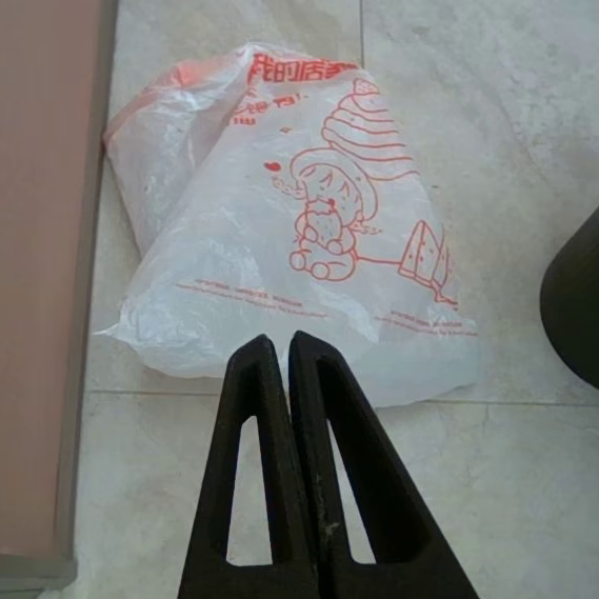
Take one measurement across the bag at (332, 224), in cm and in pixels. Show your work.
True span ~ 31.1 cm
Edge pixels: (131, 220), (441, 227)
Span in pixels = sqrt((441 - 131)**2 + (227 - 220)**2) = 310 px
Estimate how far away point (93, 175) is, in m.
0.723
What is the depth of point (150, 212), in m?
0.688
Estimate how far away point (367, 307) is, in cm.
62.4
